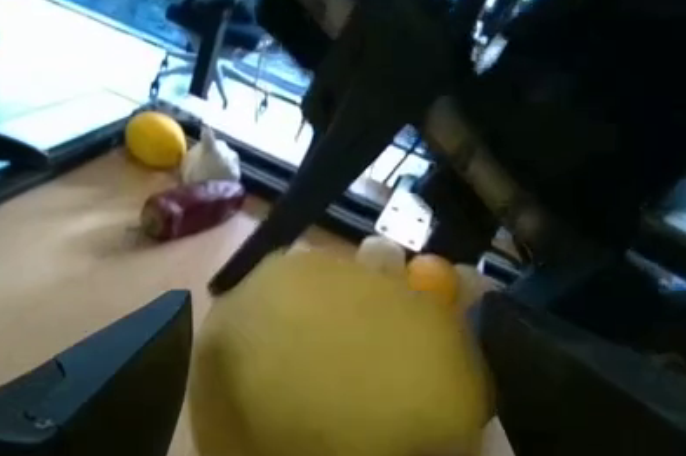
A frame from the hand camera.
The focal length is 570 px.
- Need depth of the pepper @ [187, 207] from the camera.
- It's 47.9 centimeters away.
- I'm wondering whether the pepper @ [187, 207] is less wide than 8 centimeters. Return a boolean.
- True
